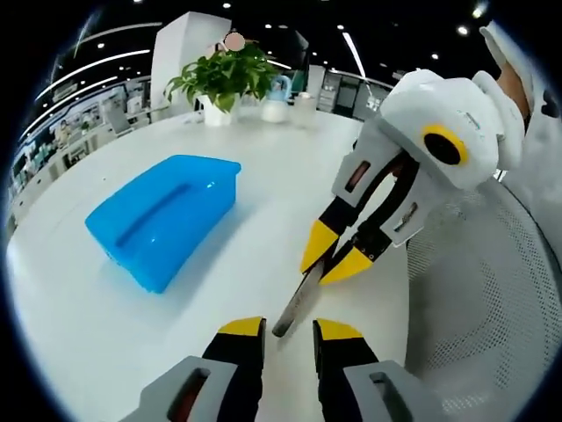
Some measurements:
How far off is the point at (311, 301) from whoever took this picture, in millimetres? Approximately 153 millimeters
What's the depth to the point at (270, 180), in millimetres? Approximately 295 millimeters
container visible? Yes
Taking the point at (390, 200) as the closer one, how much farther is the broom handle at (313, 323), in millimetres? Broom handle not found
